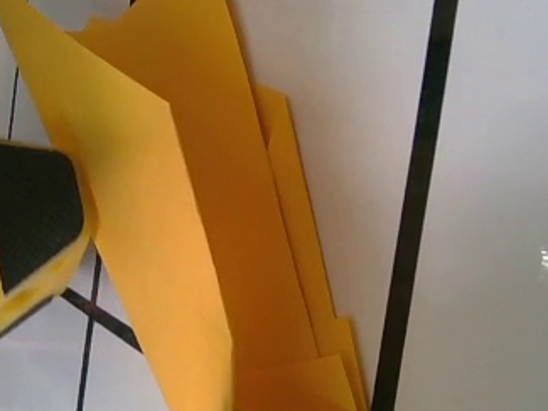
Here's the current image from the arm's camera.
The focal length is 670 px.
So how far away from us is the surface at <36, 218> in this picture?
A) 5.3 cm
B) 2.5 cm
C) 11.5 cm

C)

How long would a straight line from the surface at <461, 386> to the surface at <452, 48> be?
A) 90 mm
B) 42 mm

B)

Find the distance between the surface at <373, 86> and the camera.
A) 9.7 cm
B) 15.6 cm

A)

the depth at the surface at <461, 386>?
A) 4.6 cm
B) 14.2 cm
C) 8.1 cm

C)

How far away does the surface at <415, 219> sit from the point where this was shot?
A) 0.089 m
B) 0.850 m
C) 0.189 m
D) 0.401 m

A)

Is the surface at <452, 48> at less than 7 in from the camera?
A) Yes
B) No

A)

